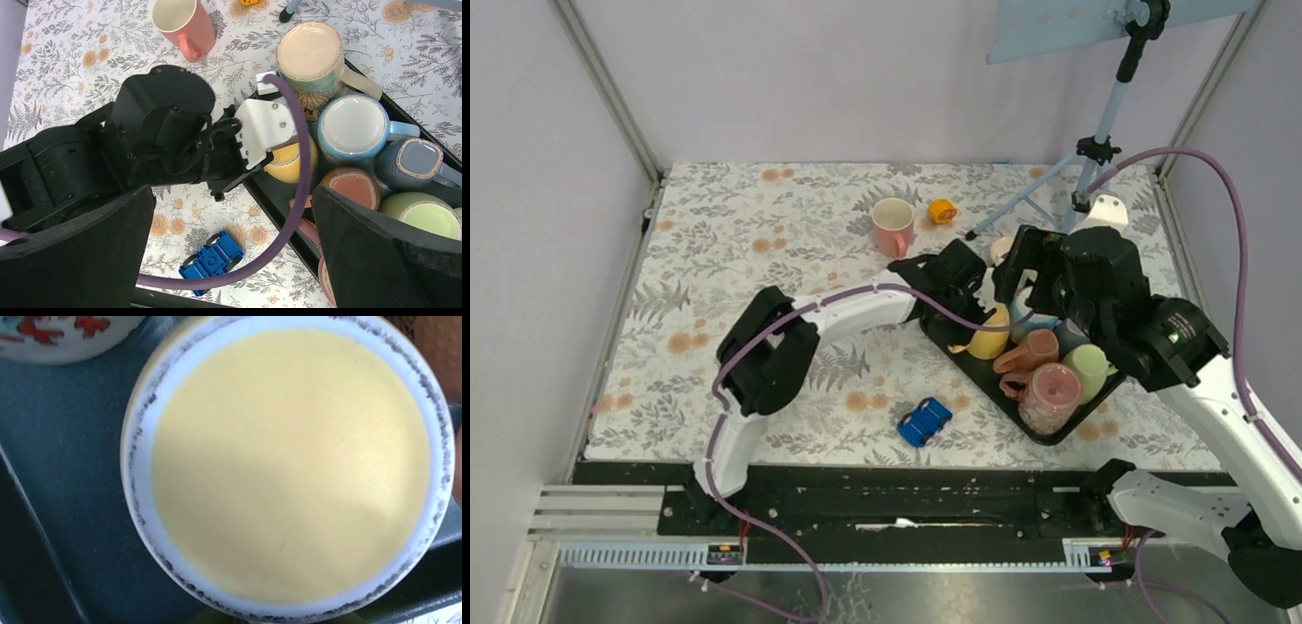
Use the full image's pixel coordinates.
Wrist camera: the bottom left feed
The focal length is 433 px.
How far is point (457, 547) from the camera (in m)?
0.188
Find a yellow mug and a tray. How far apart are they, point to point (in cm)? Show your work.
Yellow mug: pixel (286, 467), depth ≈ 7.4 cm
Tray: pixel (40, 520), depth ≈ 17.4 cm
Gap in the image plane ≈ 10.1 cm
Depth gap = 17.4 - 7.4 = 10.0 cm
Total distance = sqrt(gap in the image plane^2 + depth gap^2) = sqrt(10.1^2 + 10.0^2) = 14.2 cm
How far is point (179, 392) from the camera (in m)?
0.071
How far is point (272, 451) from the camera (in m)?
0.074
